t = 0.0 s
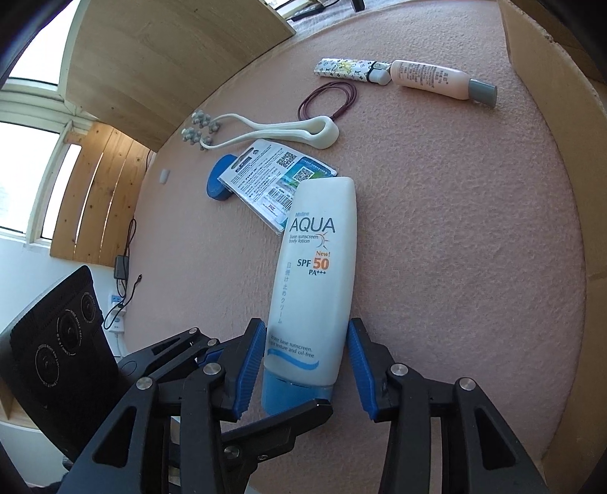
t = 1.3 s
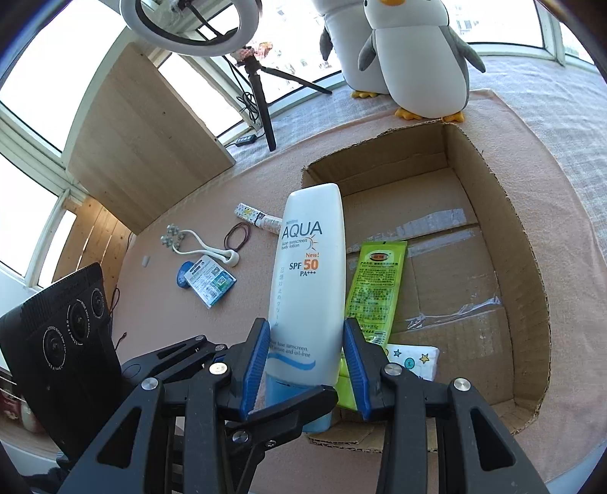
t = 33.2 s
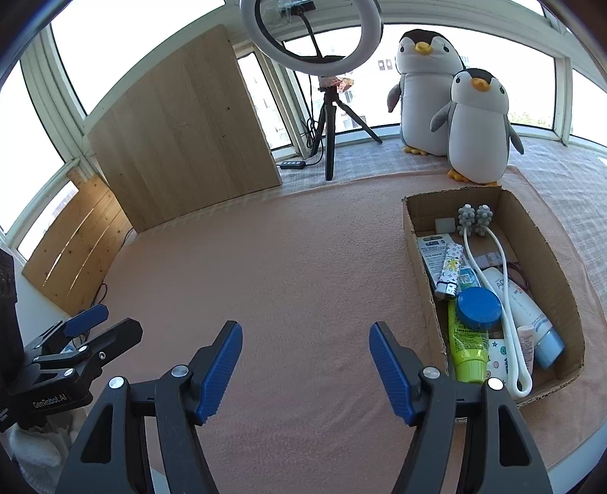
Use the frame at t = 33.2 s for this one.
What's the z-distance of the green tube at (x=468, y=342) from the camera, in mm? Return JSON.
{"result_mm": 154}

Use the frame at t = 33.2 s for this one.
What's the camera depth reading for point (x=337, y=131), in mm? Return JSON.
{"result_mm": 579}

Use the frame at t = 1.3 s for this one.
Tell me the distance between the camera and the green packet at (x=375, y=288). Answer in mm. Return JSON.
{"result_mm": 185}

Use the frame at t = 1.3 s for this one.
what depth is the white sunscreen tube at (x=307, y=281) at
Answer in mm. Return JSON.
{"result_mm": 118}

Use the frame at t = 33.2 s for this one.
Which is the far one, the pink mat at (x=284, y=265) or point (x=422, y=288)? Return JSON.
{"result": "pink mat at (x=284, y=265)"}

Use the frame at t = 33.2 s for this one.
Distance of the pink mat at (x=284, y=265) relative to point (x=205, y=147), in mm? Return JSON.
{"result_mm": 354}

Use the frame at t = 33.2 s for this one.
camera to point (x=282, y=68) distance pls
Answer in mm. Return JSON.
{"result_mm": 419}

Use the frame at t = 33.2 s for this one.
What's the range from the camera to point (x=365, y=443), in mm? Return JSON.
{"result_mm": 163}

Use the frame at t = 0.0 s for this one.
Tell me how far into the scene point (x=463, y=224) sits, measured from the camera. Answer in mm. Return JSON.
{"result_mm": 98}

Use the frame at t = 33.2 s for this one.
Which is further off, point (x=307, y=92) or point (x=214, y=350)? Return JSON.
{"result": "point (x=307, y=92)"}

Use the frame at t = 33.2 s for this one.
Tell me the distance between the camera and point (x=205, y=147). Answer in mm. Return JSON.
{"result_mm": 481}

